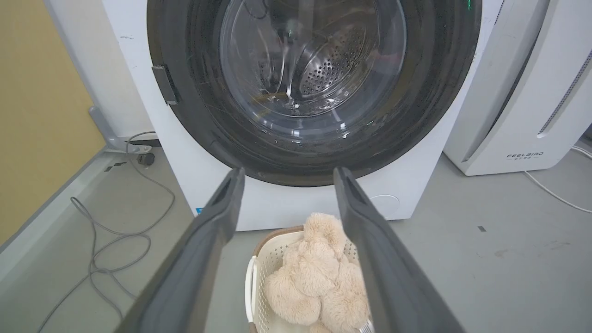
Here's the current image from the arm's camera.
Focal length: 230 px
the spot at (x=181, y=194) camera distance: 82.2cm
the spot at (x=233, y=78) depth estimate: 40.2cm
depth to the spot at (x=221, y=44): 36.0cm
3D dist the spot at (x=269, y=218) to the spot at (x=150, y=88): 40.8cm
